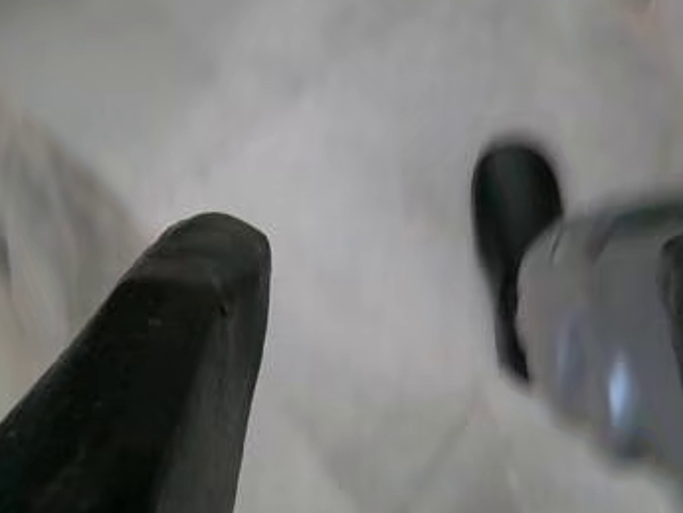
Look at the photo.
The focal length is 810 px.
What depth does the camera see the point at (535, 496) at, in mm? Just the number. 642
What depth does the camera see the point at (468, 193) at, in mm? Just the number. 615
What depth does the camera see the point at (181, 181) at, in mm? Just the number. 642
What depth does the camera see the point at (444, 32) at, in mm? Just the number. 601
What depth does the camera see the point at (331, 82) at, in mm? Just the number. 615
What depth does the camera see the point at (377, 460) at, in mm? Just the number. 653
